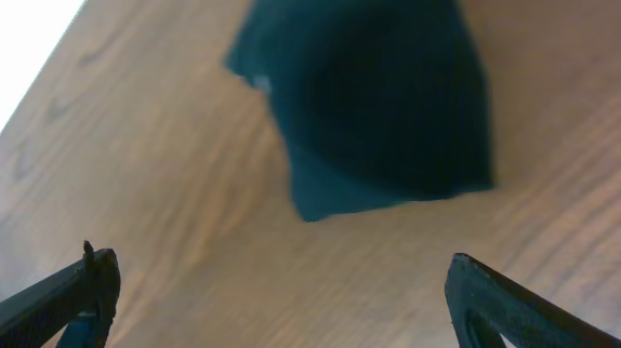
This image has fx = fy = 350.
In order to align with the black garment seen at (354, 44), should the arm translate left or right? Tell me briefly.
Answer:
Right!
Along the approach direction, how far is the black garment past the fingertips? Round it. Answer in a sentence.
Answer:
It's 6 in.
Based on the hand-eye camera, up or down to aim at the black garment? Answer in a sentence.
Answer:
Go up.
